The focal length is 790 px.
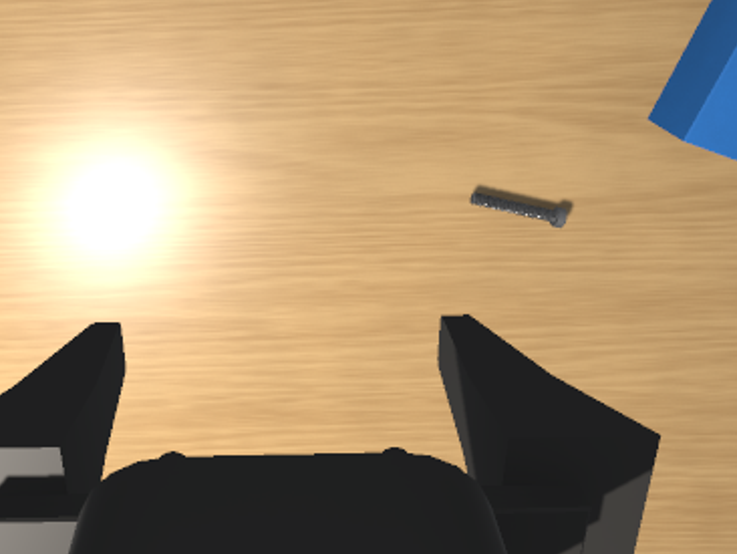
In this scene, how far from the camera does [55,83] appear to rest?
335 mm

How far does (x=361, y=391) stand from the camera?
1.364ft

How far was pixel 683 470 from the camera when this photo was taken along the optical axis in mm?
450

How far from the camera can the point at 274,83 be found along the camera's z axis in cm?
34.3

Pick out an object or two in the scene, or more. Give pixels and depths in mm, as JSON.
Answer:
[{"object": "bolt", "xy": [522, 208], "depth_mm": 371}]

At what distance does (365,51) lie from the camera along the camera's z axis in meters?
0.341

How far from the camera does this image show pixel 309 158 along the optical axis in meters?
0.359

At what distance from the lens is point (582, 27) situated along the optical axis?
0.345m
